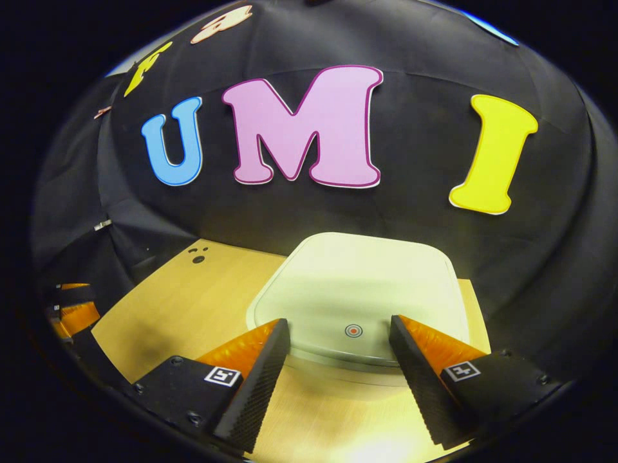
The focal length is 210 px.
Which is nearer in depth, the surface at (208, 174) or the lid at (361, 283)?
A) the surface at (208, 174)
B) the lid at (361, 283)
B
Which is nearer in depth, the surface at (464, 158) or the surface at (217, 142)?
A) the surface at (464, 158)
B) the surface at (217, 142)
A
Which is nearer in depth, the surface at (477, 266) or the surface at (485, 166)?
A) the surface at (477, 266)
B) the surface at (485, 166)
B
